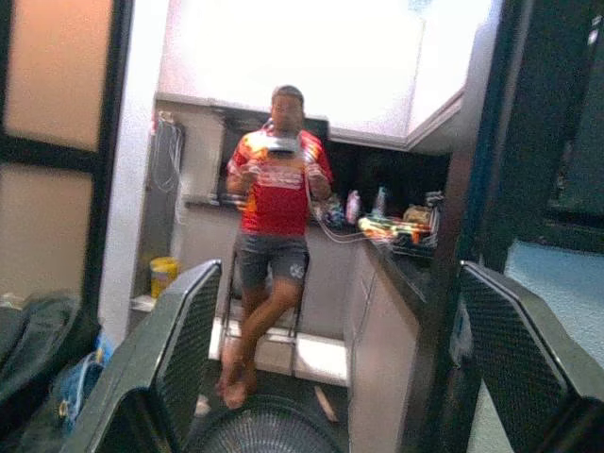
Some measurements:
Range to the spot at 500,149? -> Estimated at 12.6 inches.
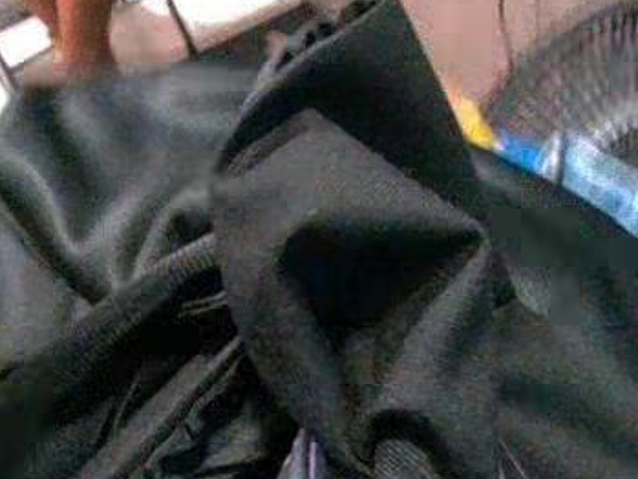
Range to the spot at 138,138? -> Estimated at 5.5 inches.
